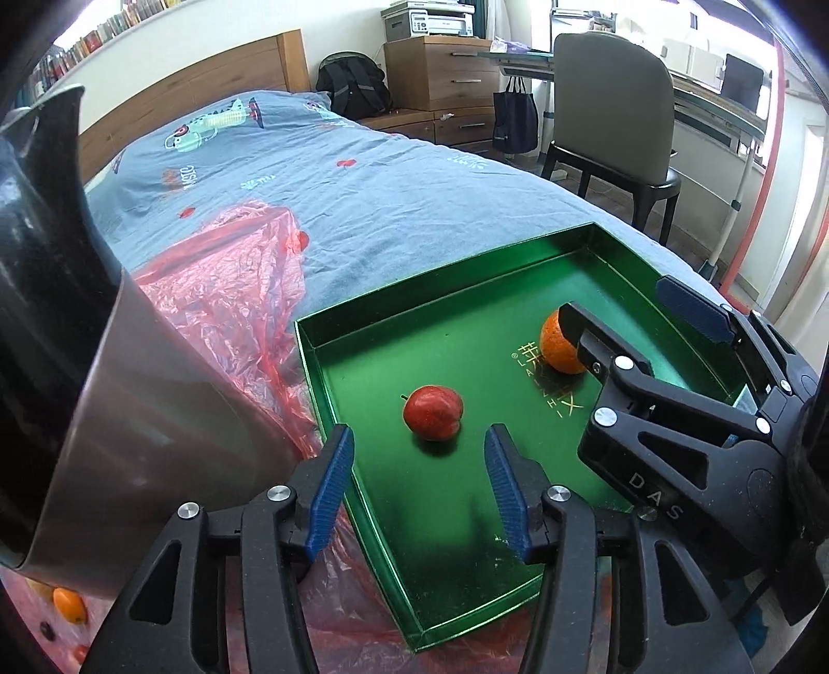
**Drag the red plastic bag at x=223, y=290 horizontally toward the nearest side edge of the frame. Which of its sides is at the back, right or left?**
right

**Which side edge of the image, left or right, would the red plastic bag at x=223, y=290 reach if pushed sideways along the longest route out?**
right

